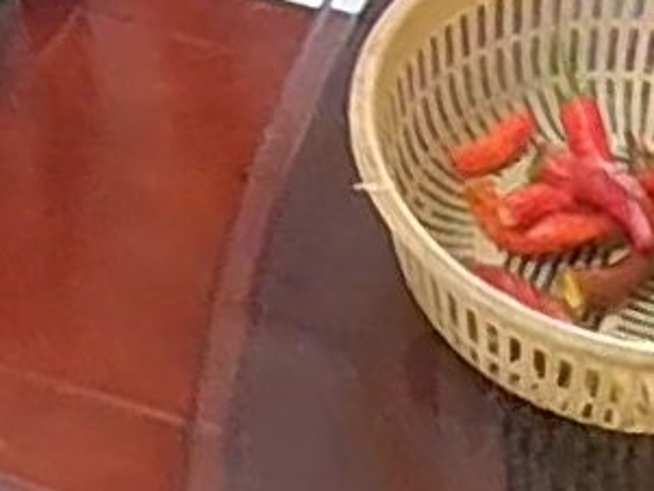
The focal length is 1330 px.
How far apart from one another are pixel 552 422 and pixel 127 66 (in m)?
0.72

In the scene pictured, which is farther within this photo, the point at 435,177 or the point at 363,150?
the point at 435,177

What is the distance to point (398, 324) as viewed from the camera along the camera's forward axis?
0.45 meters

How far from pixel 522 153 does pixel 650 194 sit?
0.190ft

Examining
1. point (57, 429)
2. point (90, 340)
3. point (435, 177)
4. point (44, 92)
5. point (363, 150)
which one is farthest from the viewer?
point (44, 92)

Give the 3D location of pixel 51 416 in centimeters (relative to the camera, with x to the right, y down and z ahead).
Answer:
(-16.1, 10.2, 82.1)

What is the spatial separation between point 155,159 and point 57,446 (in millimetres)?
285

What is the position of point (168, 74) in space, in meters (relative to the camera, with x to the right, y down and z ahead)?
(-0.121, -0.133, 1.075)

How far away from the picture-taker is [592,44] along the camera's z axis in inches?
19.93

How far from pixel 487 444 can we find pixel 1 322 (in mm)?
625

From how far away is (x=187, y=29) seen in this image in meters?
1.08

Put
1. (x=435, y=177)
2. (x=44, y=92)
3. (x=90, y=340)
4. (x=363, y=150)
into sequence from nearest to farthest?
(x=363, y=150)
(x=435, y=177)
(x=90, y=340)
(x=44, y=92)

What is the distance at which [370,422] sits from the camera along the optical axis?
43.1 cm

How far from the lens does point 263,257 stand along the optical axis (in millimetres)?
471

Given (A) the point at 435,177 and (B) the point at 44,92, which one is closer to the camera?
(A) the point at 435,177

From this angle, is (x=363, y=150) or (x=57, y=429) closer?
(x=363, y=150)

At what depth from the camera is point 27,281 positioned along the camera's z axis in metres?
1.00

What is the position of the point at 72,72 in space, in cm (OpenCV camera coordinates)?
(-19.3, -13.3, 107.5)

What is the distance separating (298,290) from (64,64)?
66.0 cm

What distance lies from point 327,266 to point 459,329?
80mm

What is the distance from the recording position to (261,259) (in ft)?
1.54

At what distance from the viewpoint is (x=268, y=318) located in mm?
461

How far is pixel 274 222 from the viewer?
47.9cm
